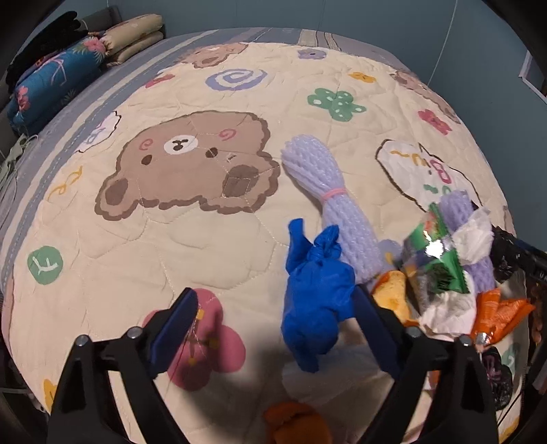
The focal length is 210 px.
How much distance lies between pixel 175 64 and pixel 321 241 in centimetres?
62.1

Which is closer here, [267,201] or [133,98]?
[267,201]

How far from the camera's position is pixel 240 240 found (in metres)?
0.180

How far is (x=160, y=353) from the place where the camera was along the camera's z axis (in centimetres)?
6.4

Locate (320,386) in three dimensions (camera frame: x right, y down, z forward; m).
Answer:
(0.032, 0.103, 0.110)

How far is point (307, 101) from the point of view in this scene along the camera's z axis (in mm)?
278

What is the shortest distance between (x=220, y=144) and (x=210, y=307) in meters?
0.186

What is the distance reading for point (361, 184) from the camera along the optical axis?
211 millimetres

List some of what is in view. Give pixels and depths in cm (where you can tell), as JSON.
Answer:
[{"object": "crumpled blue glove", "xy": [316, 294], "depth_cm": 10.9}, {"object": "orange scrap", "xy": [294, 424]}, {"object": "orange wrapper", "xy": [499, 311]}, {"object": "patterned quilt", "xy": [212, 246], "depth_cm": 17.7}, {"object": "green wrapper", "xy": [434, 256], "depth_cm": 11.9}, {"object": "lilac foam net", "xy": [325, 191]}]

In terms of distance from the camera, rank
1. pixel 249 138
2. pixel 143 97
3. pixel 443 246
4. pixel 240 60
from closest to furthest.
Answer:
1. pixel 443 246
2. pixel 249 138
3. pixel 143 97
4. pixel 240 60

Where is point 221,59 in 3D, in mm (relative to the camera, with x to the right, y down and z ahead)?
(-126, -415, 368)

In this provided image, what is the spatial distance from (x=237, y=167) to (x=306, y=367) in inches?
7.73

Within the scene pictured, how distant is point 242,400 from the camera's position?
4.56 inches

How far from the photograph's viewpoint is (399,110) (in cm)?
28.8

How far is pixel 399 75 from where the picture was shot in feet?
1.193

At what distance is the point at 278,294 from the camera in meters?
0.159

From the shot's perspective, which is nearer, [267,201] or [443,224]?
[443,224]

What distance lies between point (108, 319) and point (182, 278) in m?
0.086
